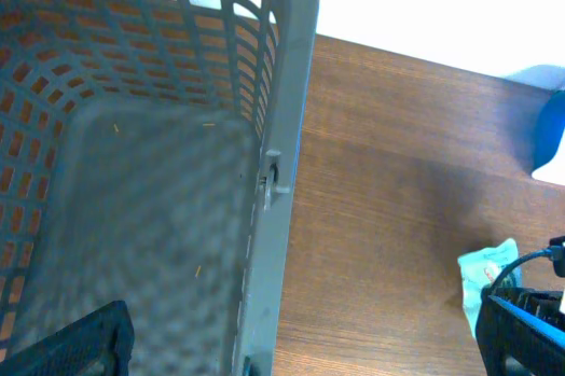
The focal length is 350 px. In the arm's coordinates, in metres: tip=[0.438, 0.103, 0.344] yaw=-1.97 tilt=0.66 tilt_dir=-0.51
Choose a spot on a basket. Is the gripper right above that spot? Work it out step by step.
Basket: pixel (135, 97)
Spot straight below the gripper: (281, 276)
Gap right in the image ≈ -0.190 m
Gap up in the image ≈ 0.219 m
Image right, in the arm's axes = (cos(yaw), sin(yaw)) = (cos(-1.97), sin(-1.97)) = (-0.389, -0.921)
Image up, in the arm's axes = (-sin(yaw), cos(yaw)) = (0.921, -0.389)
Move = gap right × image right + gap up × image up = -0.190 × (-0.389, -0.921) + 0.219 × (0.921, -0.389) = (0.276, 0.090) m
New position = tip + move = (0.438, 0.103) + (0.276, 0.090) = (0.714, 0.193) m
Length of the move = √(0.276² + 0.090²) = 0.290 m
Lined up (within 0.02 m)? 0.290 ≥ 0.02, so no
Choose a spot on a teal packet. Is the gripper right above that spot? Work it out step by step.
Teal packet: pixel (482, 263)
Spot straight below the gripper: (281, 276)
Gap right in the image ≈ 0.252 m
Gap up in the image ≈ 0.018 m
Image right, in the arm's axes = (cos(yaw), sin(yaw)) = (cos(-1.97), sin(-1.97)) = (-0.389, -0.921)
Image up, in the arm's axes = (-sin(yaw), cos(yaw)) = (0.921, -0.389)
Move = gap right × image right + gap up × image up = 0.252 × (-0.389, -0.921) + 0.018 × (0.921, -0.389) = (-0.081, -0.239) m
New position = tip + move = (0.438, 0.103) + (-0.081, -0.239) = (0.357, -0.136) m
Length of the move = √((-0.081)² + (-0.239)²) = 0.252 m
Lined up (within 0.02 m)? 0.252 ≥ 0.02, so no
